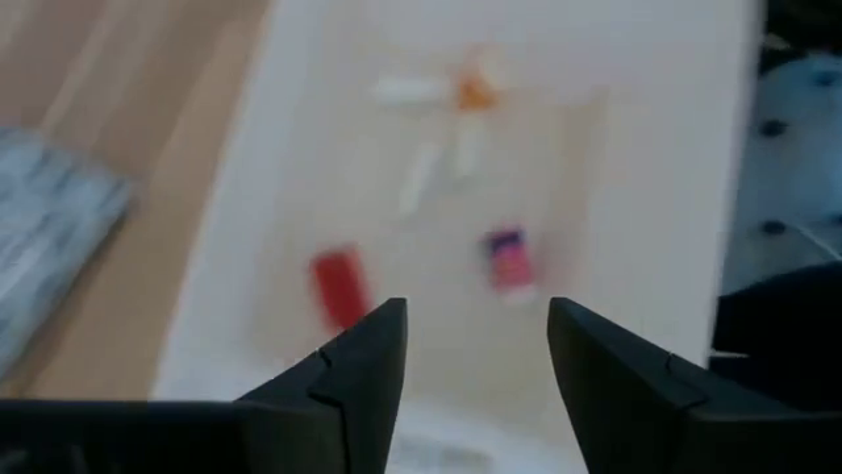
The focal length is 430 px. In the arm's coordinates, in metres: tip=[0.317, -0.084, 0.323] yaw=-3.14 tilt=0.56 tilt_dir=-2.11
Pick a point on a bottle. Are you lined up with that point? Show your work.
Bottle: pixel (340, 282)
Where the gripper would land: (336, 301)
Offset right in the picture ≈ 0.003 m
Offset up in the picture ≈ 0.019 m
Picture right, in the arm's axes = (cos(yaw), sin(yaw)) = (cos(-3.14), sin(-3.14)) = (-1.000, -0.002)
Picture up, in the arm's axes = (-sin(yaw), cos(yaw)) = (0.002, -1.000)
Move = offset right × picture right + offset up × picture up = 0.003 × (-1.000, -0.002) + 0.019 × (0.002, -1.000) = (-0.003, -0.019) m
Target = tip + move = (0.317, -0.084) + (-0.003, -0.019) = (0.314, -0.103) m
Length of the move = √((-0.003)² + (-0.019)²) = 0.019 m
Lined up (within 0.02 m)? 0.019 < 0.02, so yes
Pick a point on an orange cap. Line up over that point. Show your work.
Orange cap: pixel (474, 92)
Where the gripper would land: (336, 301)
Offset right in the picture ≈ 0.155 m
Offset up in the picture ≈ 0.243 m
Picture right, in the arm's axes = (cos(yaw), sin(yaw)) = (cos(-3.14), sin(-3.14)) = (-1.000, -0.002)
Picture up, in the arm's axes = (-sin(yaw), cos(yaw)) = (0.002, -1.000)
Move = offset right × picture right + offset up × picture up = 0.155 × (-1.000, -0.002) + 0.243 × (0.002, -1.000) = (-0.155, -0.243) m
Target = tip + move = (0.317, -0.084) + (-0.155, -0.243) = (0.162, -0.327) m
Length of the move = √((-0.155)² + (-0.243)²) = 0.288 m
Lined up to begin with (within 0.02 m)? 0.288 ≥ 0.02, so no
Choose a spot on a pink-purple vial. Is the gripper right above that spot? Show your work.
Pink-purple vial: pixel (507, 257)
Where the gripper would land: (336, 301)
Offset right in the picture ≈ 0.189 m
Offset up in the picture ≈ 0.049 m
Picture right, in the arm's axes = (cos(yaw), sin(yaw)) = (cos(-3.14), sin(-3.14)) = (-1.000, -0.002)
Picture up, in the arm's axes = (-sin(yaw), cos(yaw)) = (0.002, -1.000)
Move = offset right × picture right + offset up × picture up = 0.189 × (-1.000, -0.002) + 0.049 × (0.002, -1.000) = (-0.189, -0.049) m
Target = tip + move = (0.317, -0.084) + (-0.189, -0.049) = (0.128, -0.133) m
Length of the move = √((-0.189)² + (-0.049)²) = 0.195 m
Lined up (within 0.02 m)? 0.195 ≥ 0.02, so no
